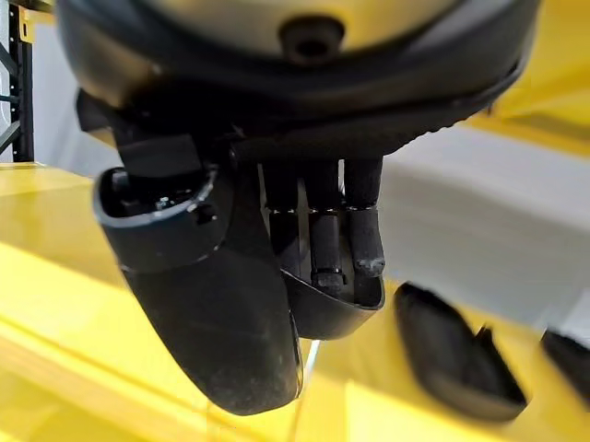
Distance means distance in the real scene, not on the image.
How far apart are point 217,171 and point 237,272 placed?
24 millimetres

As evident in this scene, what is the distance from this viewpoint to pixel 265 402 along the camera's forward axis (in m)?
0.088

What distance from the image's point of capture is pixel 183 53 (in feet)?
0.161

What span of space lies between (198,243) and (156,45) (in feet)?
0.122

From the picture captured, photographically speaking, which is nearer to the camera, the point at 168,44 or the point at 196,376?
the point at 168,44

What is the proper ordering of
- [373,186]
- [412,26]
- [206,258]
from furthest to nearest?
[373,186], [206,258], [412,26]

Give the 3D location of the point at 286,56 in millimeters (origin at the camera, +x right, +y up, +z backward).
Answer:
(-1, 30, -49)

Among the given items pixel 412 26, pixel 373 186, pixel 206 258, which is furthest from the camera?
pixel 373 186

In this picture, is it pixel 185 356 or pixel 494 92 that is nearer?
pixel 494 92

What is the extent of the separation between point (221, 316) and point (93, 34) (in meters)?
0.062

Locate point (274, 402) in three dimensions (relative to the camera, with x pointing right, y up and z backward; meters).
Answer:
(-0.006, -0.056, -0.090)

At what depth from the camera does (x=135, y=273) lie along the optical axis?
0.205 ft

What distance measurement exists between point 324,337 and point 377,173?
0.069m

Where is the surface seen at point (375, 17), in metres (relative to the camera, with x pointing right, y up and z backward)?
(0.012, 0.032, -0.042)

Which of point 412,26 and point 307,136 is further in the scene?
point 307,136

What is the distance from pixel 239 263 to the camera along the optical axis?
0.223ft

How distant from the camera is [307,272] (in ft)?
0.392

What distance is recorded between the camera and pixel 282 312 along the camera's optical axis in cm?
8.1

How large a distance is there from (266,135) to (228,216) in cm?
2.0

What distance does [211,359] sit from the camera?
7.5 cm

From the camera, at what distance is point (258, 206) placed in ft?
0.233

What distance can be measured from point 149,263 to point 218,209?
1.9cm

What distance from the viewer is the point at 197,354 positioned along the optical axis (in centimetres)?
7.4
